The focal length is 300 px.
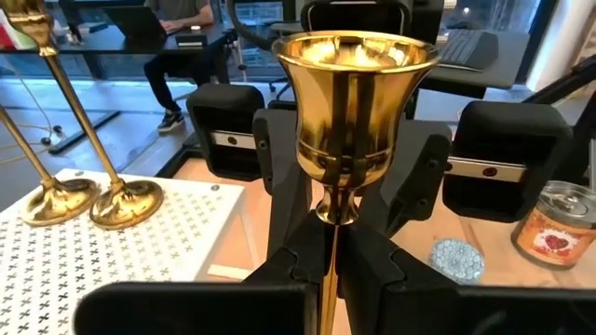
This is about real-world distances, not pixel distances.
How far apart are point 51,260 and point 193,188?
0.430 feet

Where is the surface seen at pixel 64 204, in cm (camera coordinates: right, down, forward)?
(-23.1, 3.3, 29.1)

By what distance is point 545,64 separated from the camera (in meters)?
2.843

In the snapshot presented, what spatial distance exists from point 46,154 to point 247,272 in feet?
9.205

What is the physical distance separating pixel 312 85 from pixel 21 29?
0.236 metres

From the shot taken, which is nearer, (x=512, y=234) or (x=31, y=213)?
(x=31, y=213)

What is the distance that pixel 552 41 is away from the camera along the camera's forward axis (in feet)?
9.077

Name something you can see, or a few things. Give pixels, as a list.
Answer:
- thin stem (330, 288)

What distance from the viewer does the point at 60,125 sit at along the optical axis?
272.3 cm

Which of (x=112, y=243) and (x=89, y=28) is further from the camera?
(x=89, y=28)

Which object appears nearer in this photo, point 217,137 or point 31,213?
point 217,137

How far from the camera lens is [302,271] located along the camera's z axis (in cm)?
6.3

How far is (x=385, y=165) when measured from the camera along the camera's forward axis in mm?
84

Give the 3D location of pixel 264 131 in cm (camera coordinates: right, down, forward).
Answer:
(-1.9, -2.0, 15.3)

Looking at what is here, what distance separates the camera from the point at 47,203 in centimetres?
29.0

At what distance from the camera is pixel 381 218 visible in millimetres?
121

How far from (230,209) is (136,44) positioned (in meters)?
1.992

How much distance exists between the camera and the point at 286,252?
0.236 ft
